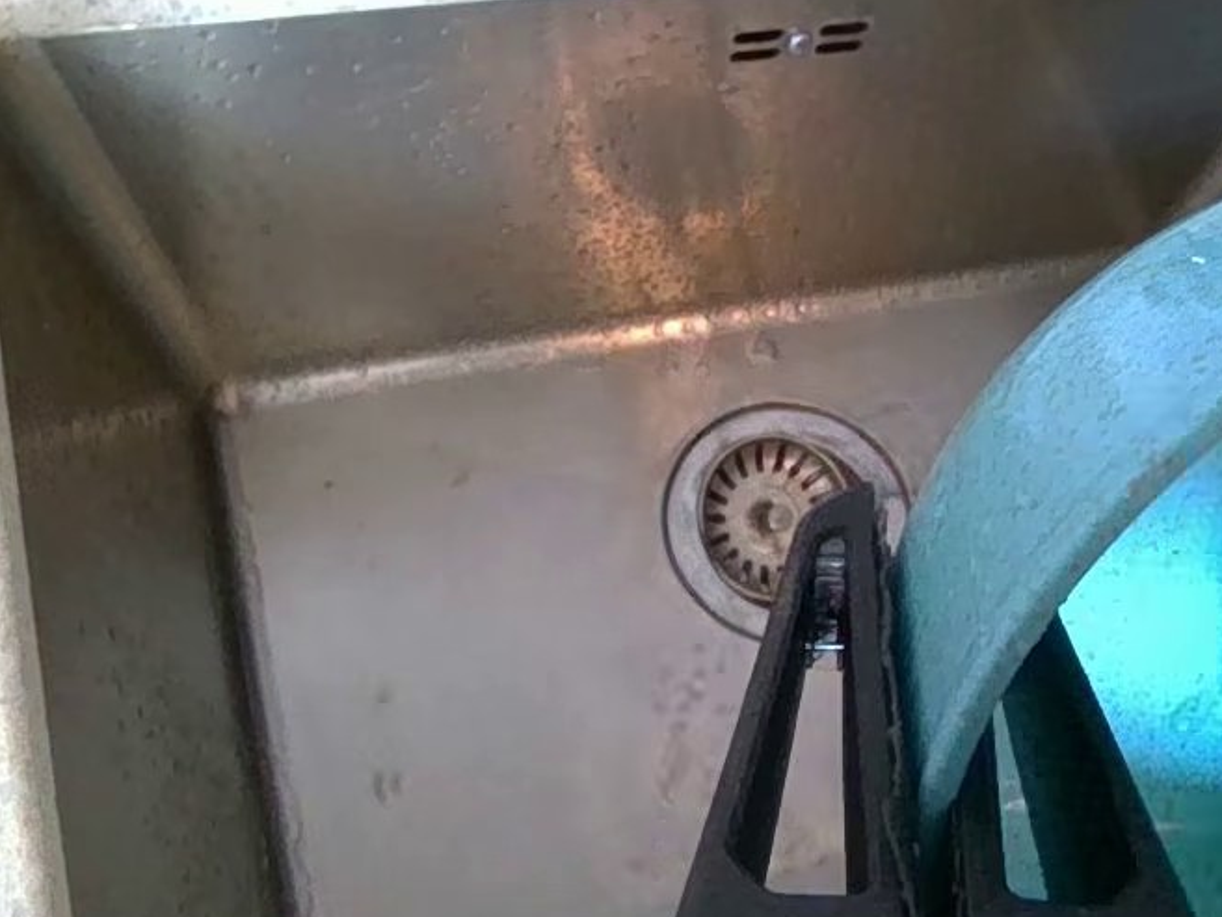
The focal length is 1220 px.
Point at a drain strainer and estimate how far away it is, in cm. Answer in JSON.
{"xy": [774, 460], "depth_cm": 56.2}
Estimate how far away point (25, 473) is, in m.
0.301
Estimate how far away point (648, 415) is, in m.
0.557
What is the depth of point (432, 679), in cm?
51.2
